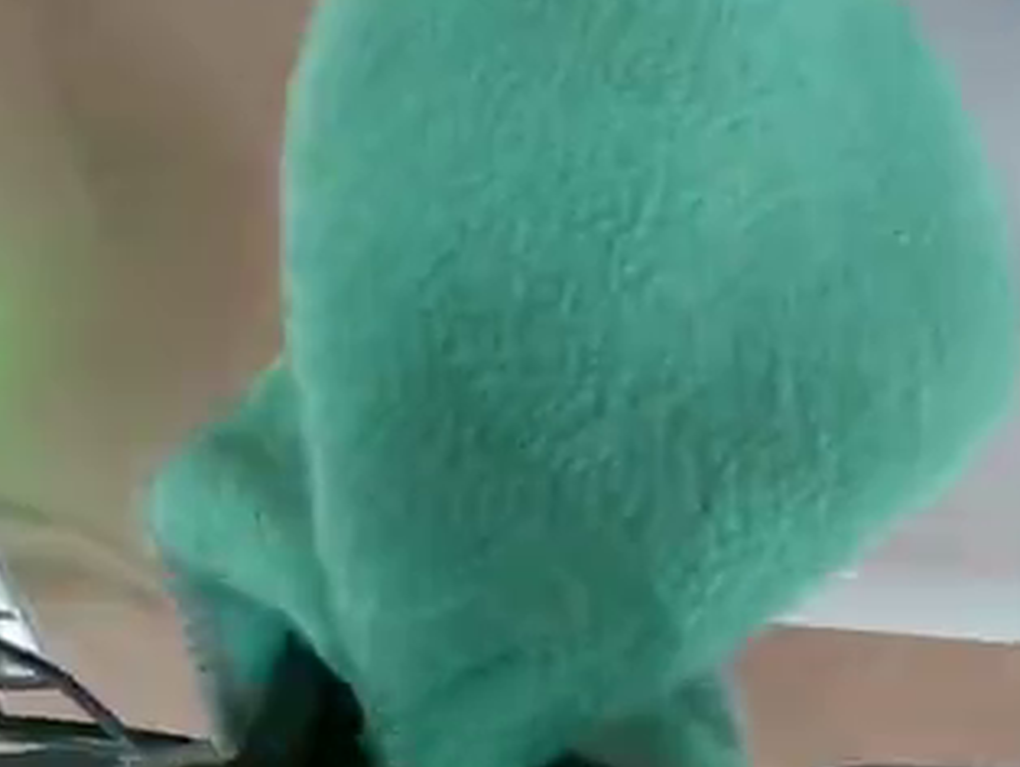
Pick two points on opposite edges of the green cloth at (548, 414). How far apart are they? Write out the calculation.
Actual span ≈ 6.8 cm
Edge pixels: (286, 331), (886, 522)
Span in pixels = sqrt((886 - 286)^2 + (522 - 331)^2) = 630 px
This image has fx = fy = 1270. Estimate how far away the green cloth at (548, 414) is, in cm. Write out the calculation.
Distance = focal length * actual span / span in pixels = 1270 * 6.8 / 630 = 13.7 cm
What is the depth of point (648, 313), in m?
0.135
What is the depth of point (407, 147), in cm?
13.8
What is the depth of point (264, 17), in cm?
33.1
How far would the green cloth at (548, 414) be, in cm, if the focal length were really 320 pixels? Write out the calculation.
Distance = focal length * actual span / span in pixels = 320 * 6.8 / 630 = 3.5 cm
